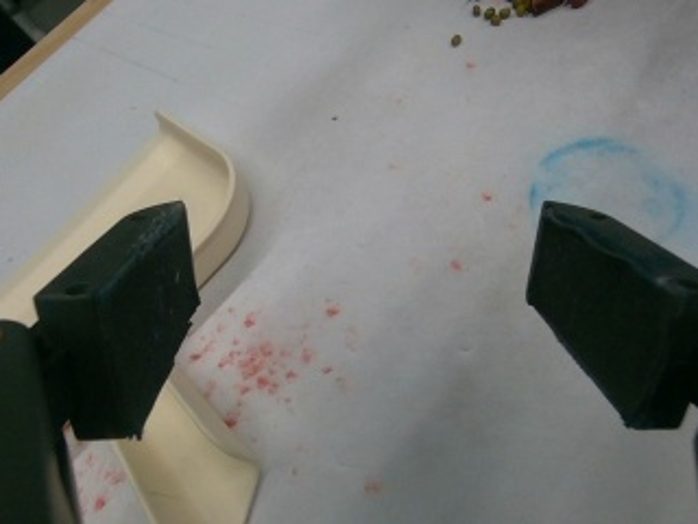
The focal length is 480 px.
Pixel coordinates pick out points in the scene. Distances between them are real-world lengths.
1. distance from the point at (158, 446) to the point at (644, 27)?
10 in
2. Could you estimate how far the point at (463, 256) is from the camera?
Roughly 6 in.
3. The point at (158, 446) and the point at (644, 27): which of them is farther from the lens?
It's the point at (644, 27).
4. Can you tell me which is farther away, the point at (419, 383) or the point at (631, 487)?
Farther: the point at (419, 383)
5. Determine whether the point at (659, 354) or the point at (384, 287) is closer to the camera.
The closer one is the point at (659, 354).
